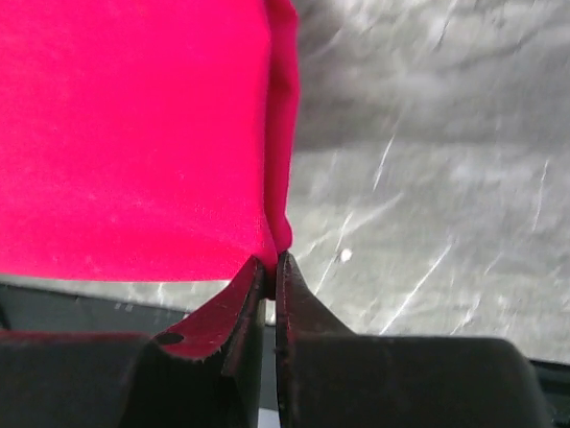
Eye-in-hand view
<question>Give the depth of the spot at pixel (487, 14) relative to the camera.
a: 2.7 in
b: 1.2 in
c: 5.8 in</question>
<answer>c</answer>
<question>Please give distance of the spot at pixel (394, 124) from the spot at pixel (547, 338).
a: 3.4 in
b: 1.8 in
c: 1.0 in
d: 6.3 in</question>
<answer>d</answer>
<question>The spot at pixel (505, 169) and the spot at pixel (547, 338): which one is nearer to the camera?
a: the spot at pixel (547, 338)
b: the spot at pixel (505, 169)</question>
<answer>b</answer>
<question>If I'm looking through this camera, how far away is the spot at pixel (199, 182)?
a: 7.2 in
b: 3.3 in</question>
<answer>a</answer>
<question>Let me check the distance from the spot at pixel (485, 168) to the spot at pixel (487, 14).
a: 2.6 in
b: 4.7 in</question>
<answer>a</answer>
